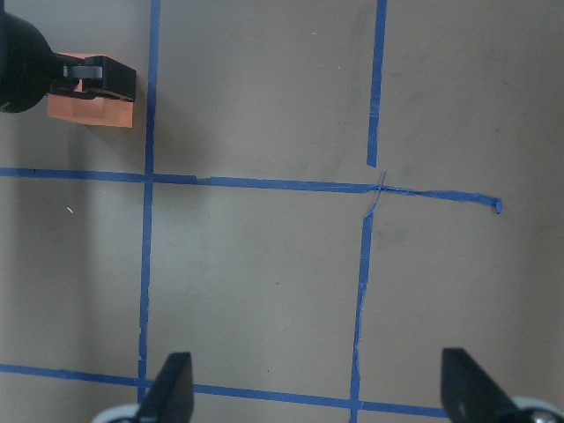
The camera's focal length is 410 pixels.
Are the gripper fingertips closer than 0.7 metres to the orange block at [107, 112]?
yes
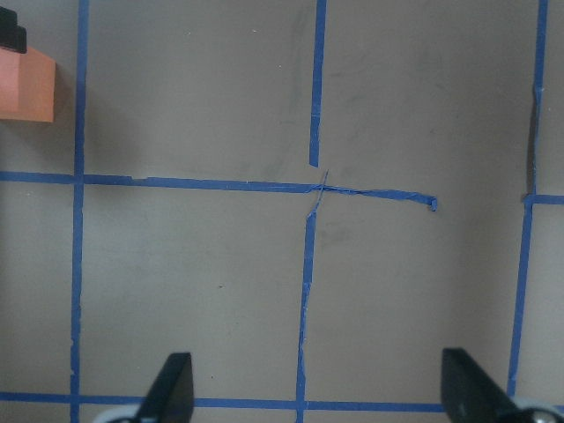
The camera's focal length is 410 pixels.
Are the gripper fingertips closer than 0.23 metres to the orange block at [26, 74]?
no
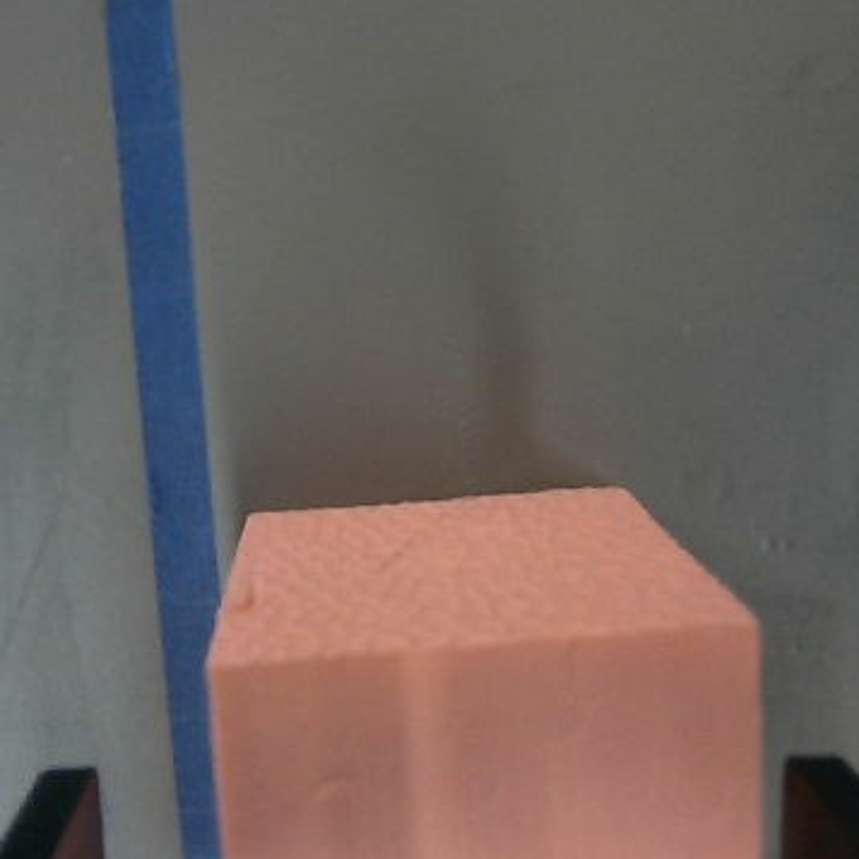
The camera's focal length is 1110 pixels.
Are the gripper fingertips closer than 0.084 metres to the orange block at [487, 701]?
yes
